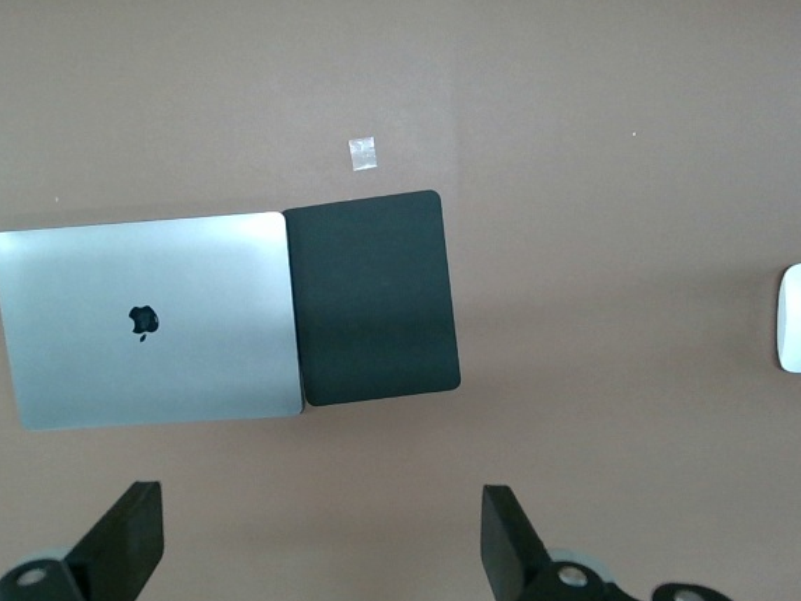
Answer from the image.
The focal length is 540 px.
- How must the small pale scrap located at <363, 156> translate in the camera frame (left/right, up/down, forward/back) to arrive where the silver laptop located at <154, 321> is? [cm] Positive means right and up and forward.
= [-21.0, -16.3, 1.2]
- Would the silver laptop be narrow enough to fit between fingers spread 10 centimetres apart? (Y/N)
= N.
